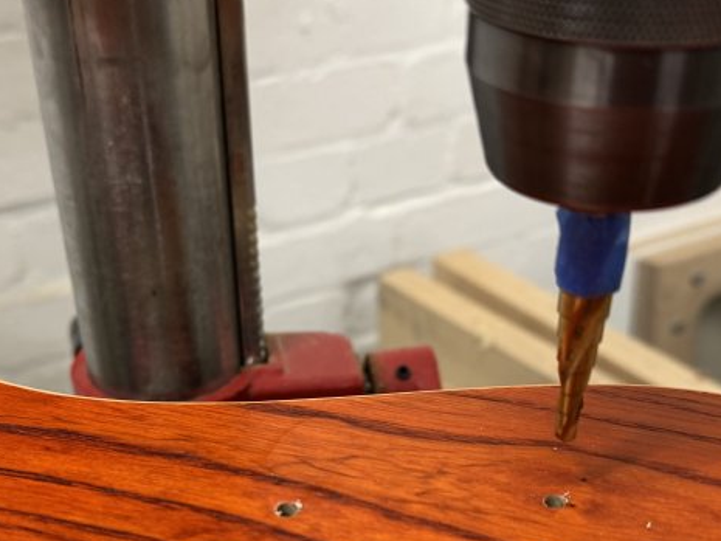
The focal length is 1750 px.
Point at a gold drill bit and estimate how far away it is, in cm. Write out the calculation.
Location: (577, 355)
Endpoints: (563, 441), (586, 298)
Apparent size = sqrt((586 - 563)^2 + (441 - 298)^2) = 145 px
Actual size ≈ 2.4 cm
Distance from the camera = focal length * actual size / apparent size = 1750 * 2.4 / 145 = 29.0 cm
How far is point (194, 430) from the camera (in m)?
0.33
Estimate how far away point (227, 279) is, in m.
0.38
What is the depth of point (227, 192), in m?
0.37
